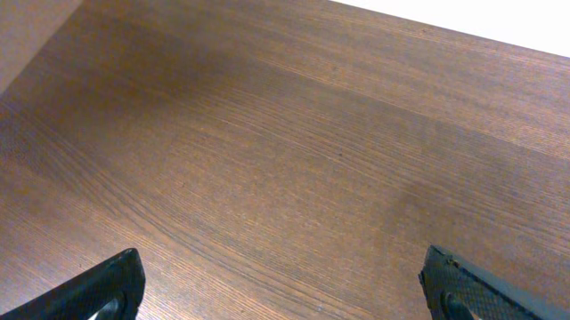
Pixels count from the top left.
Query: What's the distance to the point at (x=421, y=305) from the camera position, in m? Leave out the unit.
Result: 0.288
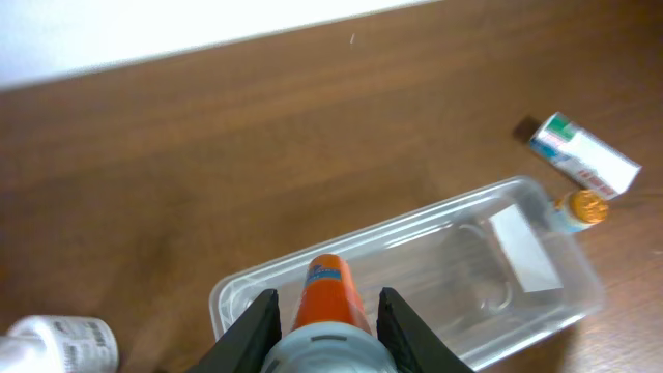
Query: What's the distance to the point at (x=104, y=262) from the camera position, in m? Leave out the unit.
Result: 0.362
